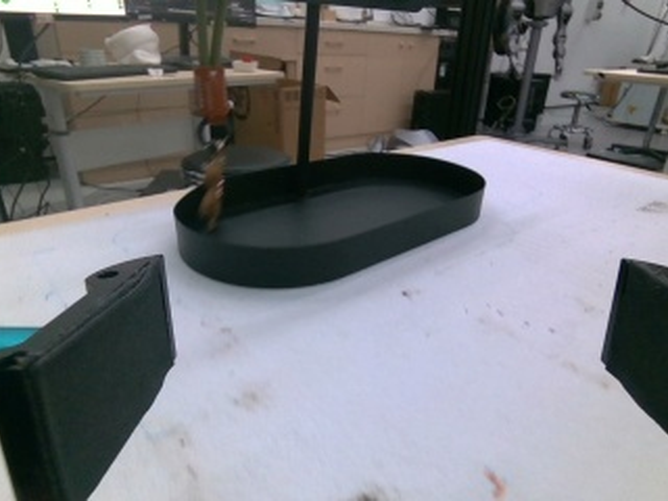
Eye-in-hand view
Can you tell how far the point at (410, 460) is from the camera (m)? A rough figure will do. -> Roughly 0.18 metres from the viewpoint.
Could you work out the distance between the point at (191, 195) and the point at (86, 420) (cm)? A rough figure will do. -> I'd say 32 centimetres.
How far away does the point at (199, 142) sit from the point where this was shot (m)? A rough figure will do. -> About 2.06 metres from the camera.
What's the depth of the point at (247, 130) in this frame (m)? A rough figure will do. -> Its depth is about 2.50 metres.
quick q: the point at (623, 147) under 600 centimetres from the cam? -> yes
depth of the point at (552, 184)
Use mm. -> 527 millimetres from the camera.
